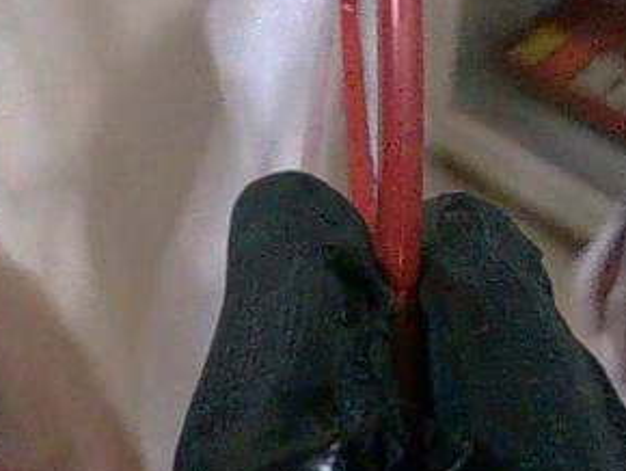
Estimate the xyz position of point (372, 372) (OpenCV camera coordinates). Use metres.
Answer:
(0.004, 0.010, 0.066)

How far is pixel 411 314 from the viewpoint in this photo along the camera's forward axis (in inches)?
3.08

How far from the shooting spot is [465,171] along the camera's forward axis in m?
1.055

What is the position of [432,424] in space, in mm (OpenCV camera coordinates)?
(9, 14, 67)

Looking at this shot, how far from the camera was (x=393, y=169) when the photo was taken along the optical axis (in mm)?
86

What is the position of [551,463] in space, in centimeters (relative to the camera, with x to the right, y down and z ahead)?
(1.6, 1.5, 6.2)

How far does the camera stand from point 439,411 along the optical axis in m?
0.067

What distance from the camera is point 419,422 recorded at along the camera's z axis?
69 millimetres

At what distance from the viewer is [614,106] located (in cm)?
95.2

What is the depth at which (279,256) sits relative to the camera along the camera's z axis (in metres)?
0.075

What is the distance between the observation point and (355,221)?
0.084 meters

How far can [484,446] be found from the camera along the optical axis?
0.206 ft
